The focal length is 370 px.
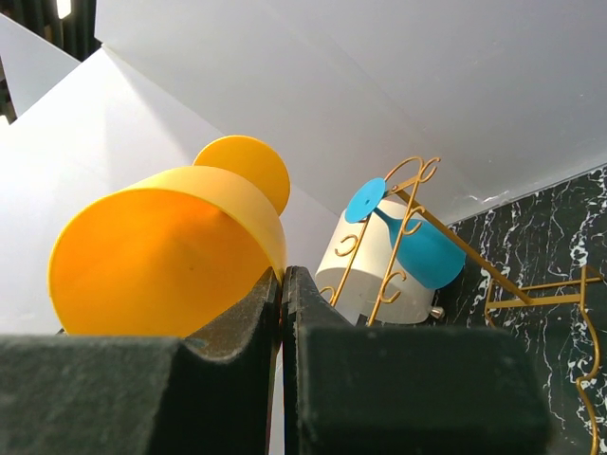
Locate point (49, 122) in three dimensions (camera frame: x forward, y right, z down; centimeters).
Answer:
(82.6, -57.0, -24.3)

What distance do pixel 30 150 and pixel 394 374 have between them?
0.986 meters

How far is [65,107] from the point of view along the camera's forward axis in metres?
0.851

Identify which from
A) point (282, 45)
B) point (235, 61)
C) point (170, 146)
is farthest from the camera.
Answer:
point (170, 146)

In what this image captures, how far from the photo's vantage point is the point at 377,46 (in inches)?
26.86

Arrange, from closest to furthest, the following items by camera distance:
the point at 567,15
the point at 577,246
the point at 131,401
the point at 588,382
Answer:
the point at 131,401 < the point at 588,382 < the point at 567,15 < the point at 577,246

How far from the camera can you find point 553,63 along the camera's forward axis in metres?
0.580

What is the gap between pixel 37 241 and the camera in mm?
756

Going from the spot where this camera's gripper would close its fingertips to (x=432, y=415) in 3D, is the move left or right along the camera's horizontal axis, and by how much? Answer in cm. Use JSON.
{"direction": "right", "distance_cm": 1.8}

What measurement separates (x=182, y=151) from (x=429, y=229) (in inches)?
27.15

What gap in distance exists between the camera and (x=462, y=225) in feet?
2.874

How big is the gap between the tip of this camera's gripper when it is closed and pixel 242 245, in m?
0.055

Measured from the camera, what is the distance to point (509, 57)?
600mm

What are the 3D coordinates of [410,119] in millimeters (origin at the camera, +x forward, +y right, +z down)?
(773, 220, -231)

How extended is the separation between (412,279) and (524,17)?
1.479ft

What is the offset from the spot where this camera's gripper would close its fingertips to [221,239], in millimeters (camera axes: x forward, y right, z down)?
(47, -35, -12)

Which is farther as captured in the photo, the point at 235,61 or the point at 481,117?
the point at 235,61

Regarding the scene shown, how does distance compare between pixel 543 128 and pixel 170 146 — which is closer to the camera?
pixel 543 128

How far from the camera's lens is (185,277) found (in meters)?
0.179

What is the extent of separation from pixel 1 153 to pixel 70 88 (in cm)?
21.5

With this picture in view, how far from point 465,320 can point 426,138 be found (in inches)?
14.93

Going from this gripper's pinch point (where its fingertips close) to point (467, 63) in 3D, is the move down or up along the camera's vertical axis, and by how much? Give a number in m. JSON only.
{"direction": "up", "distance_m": 0.305}

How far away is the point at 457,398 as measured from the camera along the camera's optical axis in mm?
30

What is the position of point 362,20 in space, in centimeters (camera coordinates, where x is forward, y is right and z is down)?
(65.5, 10.3, -37.3)

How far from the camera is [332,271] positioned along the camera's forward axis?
0.727 meters

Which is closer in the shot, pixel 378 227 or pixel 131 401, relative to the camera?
pixel 131 401

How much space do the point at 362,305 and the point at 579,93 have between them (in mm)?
545
